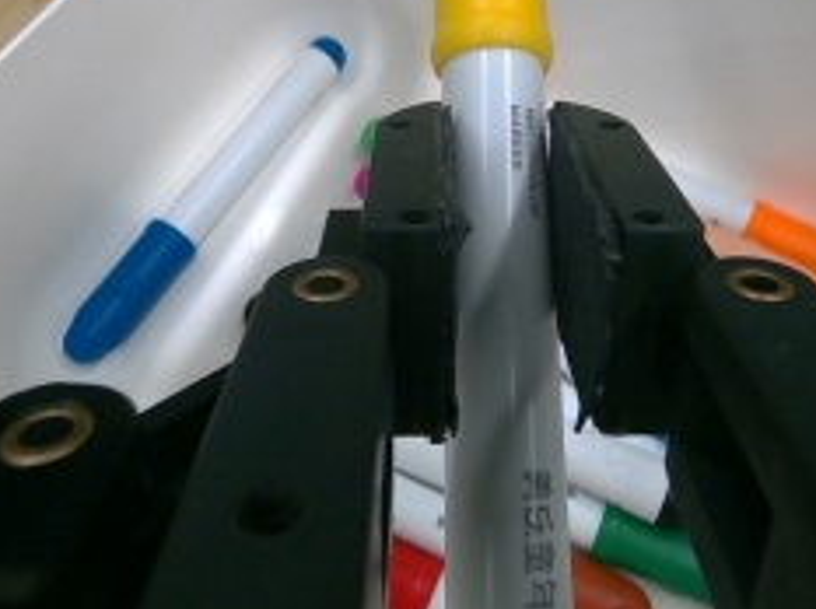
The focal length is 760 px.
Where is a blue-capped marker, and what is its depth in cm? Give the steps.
Location: (197, 201)
Edges: (74, 359), (334, 42)
Size in the image = √((334 - 74)² + (359 - 42)²) = 410 px
True size ≈ 13.0 cm
Depth = focal length · true size / size in the image = 760 · 13.0 / 410 = 24.1 cm
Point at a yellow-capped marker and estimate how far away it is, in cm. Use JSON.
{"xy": [492, 96], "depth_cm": 11.1}
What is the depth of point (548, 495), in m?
0.089
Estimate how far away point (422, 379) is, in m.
0.085
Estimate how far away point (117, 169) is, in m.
0.219
